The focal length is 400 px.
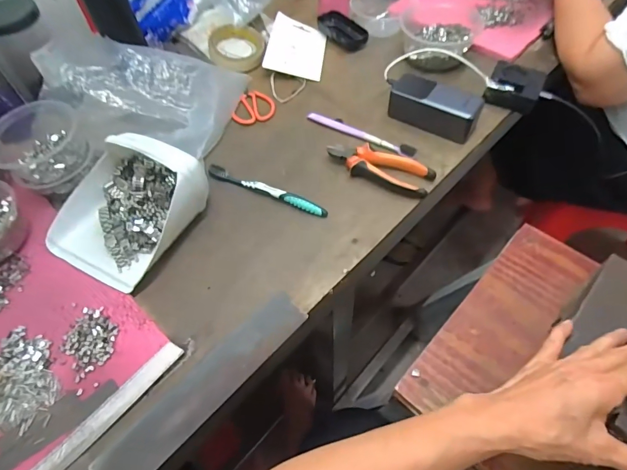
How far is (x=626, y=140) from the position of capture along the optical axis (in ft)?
2.382

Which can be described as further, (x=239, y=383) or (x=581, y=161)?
(x=581, y=161)

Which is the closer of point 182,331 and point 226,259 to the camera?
point 182,331

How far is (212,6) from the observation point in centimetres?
76.5

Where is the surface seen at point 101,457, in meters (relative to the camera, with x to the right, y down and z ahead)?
(-0.204, 0.214, 0.382)

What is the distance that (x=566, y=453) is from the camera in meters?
0.290

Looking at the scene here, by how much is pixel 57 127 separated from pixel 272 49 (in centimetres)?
36.5

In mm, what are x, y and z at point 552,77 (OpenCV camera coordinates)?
(421, -277, 699)

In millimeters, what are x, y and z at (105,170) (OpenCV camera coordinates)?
(-274, -85, 523)

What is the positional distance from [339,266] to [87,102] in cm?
42.3

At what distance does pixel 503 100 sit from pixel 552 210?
502mm

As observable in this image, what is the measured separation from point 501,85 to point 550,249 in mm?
262

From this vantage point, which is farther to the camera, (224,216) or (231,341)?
(224,216)

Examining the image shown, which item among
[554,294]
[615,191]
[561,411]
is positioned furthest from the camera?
[615,191]

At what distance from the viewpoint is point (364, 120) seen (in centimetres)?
62.5

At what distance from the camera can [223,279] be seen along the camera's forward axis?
47.8 cm

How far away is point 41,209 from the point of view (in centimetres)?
53.2

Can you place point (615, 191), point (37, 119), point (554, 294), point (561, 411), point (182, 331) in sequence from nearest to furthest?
point (561, 411) → point (182, 331) → point (554, 294) → point (37, 119) → point (615, 191)

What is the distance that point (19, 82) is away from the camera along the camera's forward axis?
605 mm

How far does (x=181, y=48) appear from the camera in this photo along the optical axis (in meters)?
0.741

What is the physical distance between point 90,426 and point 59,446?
0.030 m

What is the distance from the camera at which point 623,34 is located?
0.593m

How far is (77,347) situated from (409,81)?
57.0 centimetres
